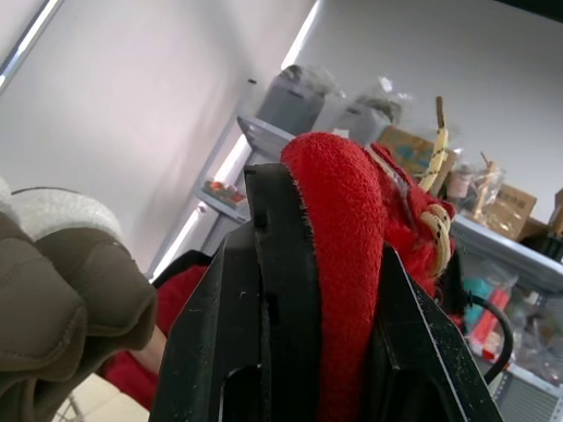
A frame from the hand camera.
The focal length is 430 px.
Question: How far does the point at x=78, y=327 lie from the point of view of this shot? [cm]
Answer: About 14.6cm

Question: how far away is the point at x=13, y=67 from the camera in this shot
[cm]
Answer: About 96.3cm

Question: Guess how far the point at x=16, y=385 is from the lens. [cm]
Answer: About 16.6cm

